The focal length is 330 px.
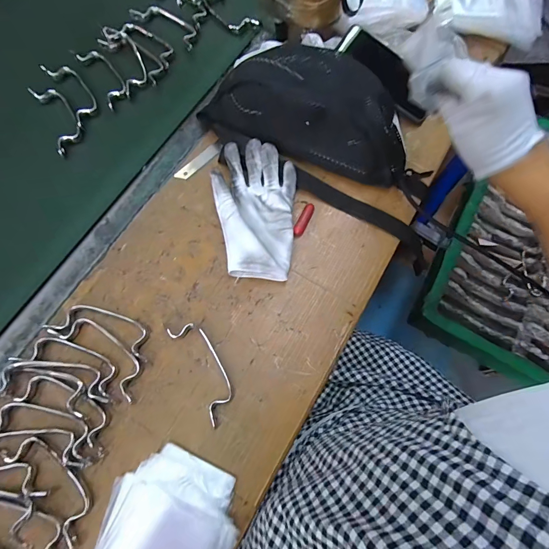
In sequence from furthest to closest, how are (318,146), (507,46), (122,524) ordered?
(507,46) → (318,146) → (122,524)

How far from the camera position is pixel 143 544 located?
1.016 feet

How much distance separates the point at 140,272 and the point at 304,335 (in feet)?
0.72

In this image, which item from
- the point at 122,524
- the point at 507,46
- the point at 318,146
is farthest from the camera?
the point at 507,46

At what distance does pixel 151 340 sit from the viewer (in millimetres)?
388

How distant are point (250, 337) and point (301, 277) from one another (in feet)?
0.32

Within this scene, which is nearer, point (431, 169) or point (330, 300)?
point (330, 300)

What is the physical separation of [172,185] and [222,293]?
16.8cm

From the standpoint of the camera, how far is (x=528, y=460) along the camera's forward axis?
166mm

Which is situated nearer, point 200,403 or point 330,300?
point 200,403

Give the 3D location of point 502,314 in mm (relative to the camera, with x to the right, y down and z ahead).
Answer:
(444, 79, 639)

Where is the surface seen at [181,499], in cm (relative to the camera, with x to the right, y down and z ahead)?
(-9.2, 22.2, 32.3)

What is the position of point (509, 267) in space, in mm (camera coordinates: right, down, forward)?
(461, -13, 643)

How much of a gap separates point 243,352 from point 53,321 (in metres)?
0.23

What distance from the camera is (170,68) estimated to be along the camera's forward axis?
0.51m

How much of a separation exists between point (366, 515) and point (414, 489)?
35 millimetres

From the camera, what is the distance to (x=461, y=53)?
52.4cm

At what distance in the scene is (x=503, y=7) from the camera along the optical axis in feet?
1.67

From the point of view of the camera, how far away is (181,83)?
50.9 centimetres

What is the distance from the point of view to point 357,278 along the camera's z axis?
1.362 feet

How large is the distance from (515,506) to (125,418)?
0.35 meters

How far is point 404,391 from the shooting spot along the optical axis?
1.277 ft

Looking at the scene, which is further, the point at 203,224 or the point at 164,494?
the point at 203,224
